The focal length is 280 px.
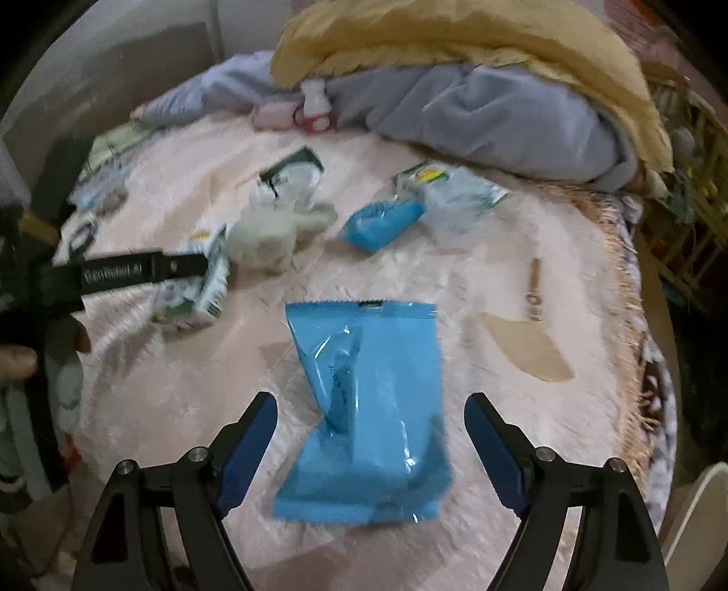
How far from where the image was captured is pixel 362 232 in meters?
0.210

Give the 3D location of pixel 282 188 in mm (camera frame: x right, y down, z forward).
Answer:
(-89, -143, 266)

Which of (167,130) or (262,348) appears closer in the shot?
(262,348)

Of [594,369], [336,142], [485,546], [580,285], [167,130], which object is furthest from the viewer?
[167,130]

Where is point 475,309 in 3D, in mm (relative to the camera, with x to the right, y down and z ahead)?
(73, -8, 178)

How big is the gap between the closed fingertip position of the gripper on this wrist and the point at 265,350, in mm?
82

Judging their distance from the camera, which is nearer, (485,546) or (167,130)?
(485,546)

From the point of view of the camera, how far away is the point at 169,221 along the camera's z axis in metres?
0.254

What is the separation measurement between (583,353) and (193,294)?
0.910 ft

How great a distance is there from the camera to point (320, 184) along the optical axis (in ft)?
0.987

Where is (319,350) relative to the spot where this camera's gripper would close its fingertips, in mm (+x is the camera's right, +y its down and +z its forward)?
(-23, -23, 2)

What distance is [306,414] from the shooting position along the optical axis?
0.143 metres

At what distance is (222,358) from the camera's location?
171mm

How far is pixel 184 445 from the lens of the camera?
0.429 ft

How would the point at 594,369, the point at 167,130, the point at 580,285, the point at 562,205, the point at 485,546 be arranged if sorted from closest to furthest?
the point at 485,546
the point at 594,369
the point at 580,285
the point at 562,205
the point at 167,130

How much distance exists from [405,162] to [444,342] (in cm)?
25.7

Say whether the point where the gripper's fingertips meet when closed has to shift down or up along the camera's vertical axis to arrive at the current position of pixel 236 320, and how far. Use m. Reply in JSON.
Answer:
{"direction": "up", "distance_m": 0.038}

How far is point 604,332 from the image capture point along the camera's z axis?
152 mm

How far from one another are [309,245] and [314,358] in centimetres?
14.2

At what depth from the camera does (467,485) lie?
0.112 m

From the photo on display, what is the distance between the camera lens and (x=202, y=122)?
550mm

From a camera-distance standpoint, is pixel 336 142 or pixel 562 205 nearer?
pixel 562 205

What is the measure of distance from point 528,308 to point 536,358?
0.128 ft

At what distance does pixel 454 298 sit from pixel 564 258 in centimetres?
11.5

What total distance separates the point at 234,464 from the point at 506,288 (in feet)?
0.637

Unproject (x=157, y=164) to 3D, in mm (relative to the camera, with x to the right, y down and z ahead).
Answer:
(-481, -363, 435)

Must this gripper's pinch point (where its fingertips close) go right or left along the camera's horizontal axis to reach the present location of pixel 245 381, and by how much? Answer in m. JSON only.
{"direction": "left", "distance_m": 0.075}
